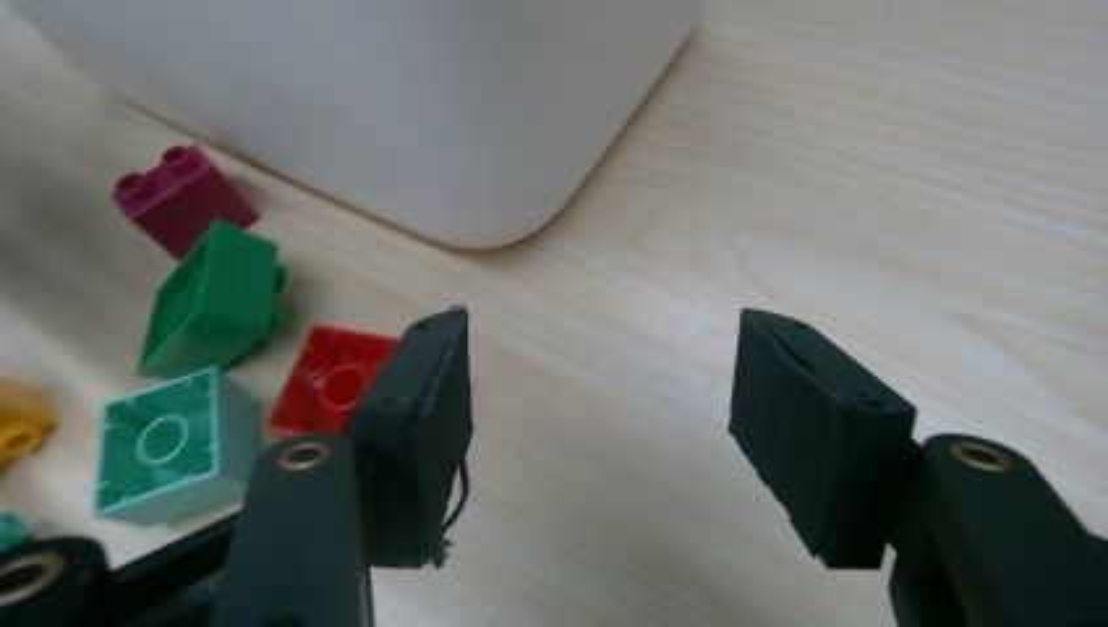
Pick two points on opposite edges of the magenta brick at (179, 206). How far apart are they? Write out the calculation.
Physical size ≈ 3.0 cm
Edges: (149, 233), (218, 173)
Size in pixels = sqrt((218 - 149)^2 + (233 - 173)^2) = 91 px
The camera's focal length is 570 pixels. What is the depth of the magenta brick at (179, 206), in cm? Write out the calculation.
Distance from the camera = focal length * physical size / size in pixels = 570 * 3.0 / 91 = 18.8 cm
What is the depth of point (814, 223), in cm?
18.9
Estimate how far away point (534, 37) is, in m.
0.129
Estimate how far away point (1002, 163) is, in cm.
19.4
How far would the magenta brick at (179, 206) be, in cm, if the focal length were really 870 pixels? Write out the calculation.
Distance from the camera = focal length * physical size / size in pixels = 870 * 3.0 / 91 = 28.7 cm
